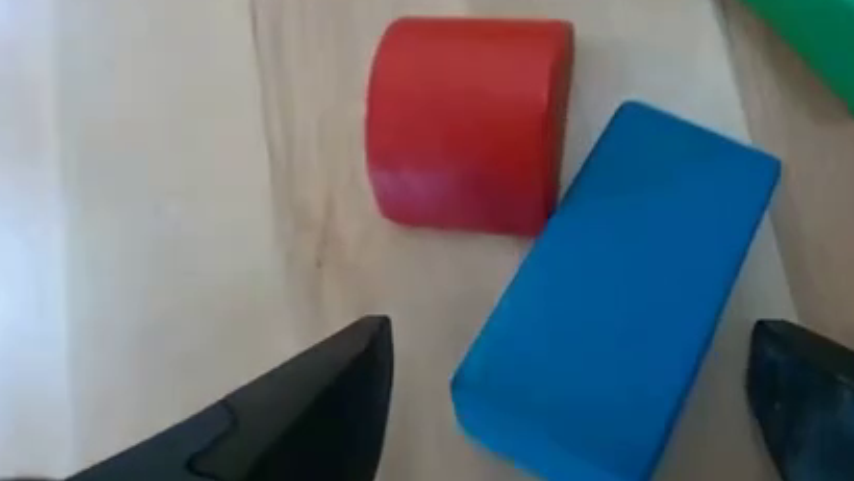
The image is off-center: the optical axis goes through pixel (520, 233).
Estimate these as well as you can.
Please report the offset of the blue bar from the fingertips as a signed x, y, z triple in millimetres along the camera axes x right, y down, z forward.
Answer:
(5, -5, -10)
